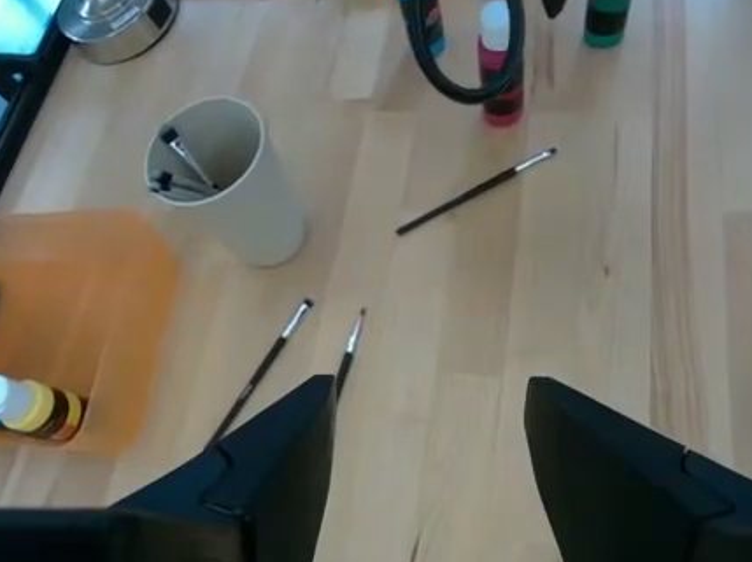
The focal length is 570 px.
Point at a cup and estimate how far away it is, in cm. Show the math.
Position in the image: (253, 214)
Endpoints: (164, 123), (306, 226)
Size in pixels = sqrt((306 - 164)^2 + (226 - 123)^2) = 175 px
Physical size ≈ 12.7 cm
Depth = focal length * physical size / size in pixels = 570 * 12.7 / 175 = 41.4 cm
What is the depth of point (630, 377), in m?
0.37
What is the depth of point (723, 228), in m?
0.40
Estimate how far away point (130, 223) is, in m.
0.45
